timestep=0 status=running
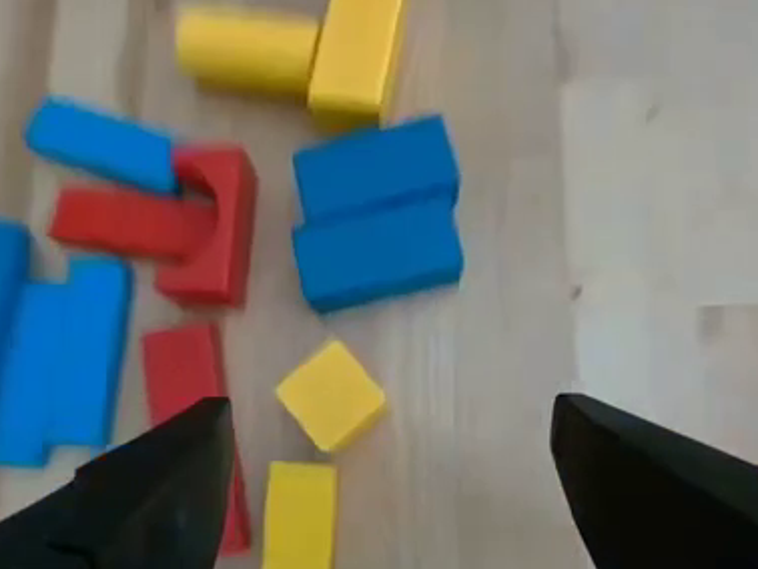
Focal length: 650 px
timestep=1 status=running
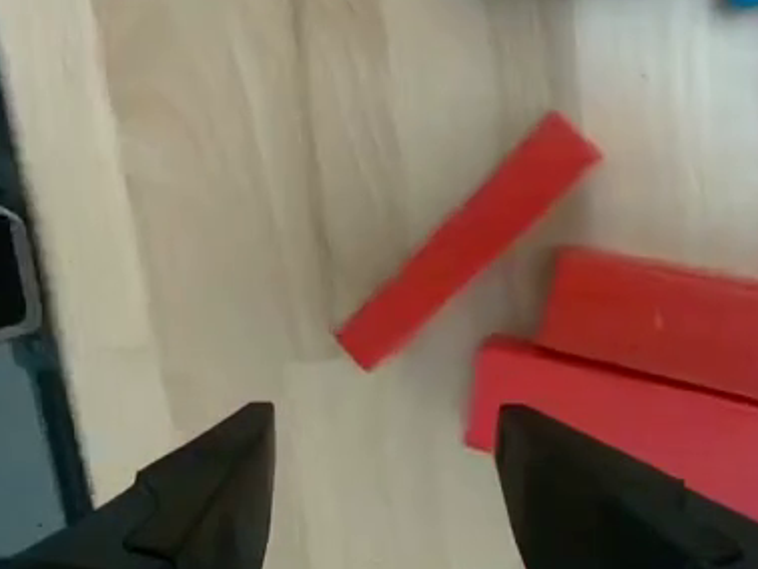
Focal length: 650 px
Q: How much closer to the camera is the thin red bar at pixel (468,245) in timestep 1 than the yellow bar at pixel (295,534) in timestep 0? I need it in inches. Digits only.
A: 3.3
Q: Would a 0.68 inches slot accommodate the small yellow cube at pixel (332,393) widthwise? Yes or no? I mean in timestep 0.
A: No
